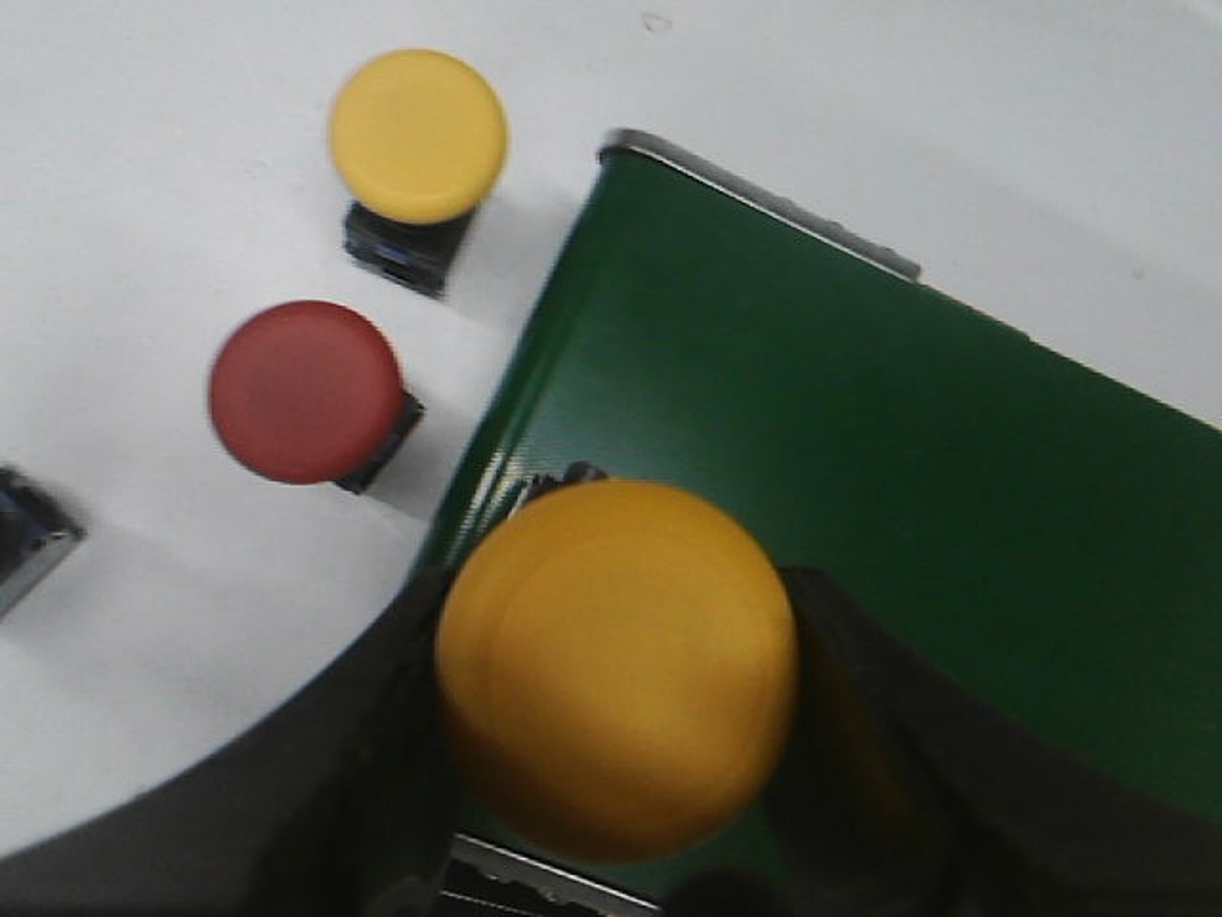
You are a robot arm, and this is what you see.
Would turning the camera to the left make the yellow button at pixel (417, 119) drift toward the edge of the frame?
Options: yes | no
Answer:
no
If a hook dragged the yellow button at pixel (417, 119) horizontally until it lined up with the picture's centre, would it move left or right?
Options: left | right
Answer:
right
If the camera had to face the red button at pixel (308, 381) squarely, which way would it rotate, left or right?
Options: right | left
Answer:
left
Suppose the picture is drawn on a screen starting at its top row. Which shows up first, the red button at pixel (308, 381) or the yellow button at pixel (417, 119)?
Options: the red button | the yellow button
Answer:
the yellow button
